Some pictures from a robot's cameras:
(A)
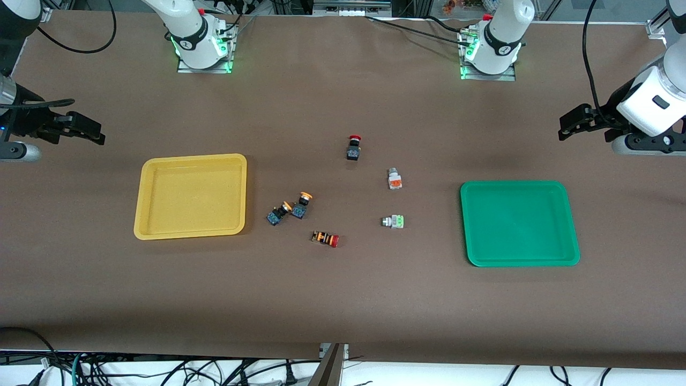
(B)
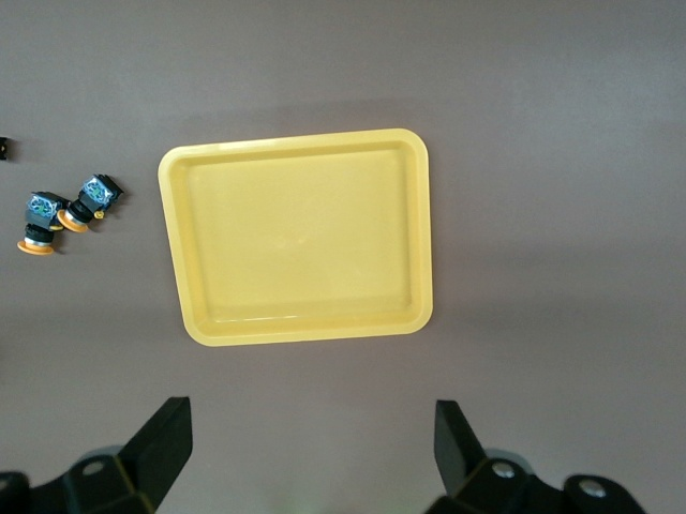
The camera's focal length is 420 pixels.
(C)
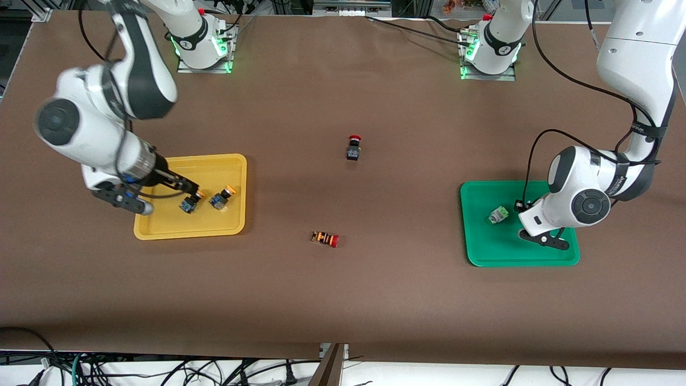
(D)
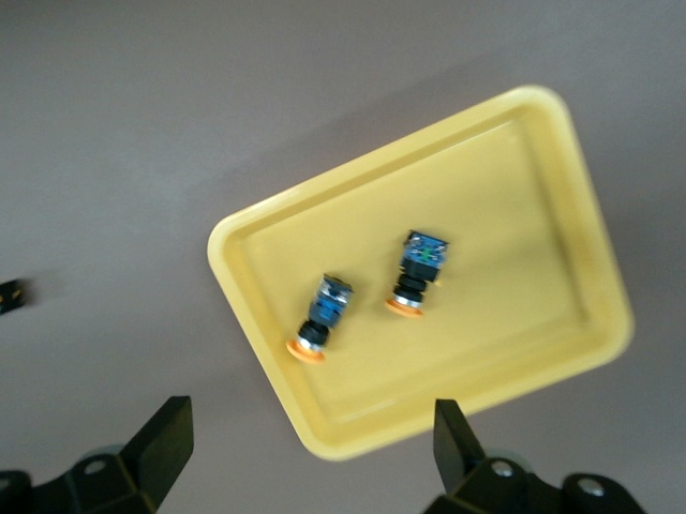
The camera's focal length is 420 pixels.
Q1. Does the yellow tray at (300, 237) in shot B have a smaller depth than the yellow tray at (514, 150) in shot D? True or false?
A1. false

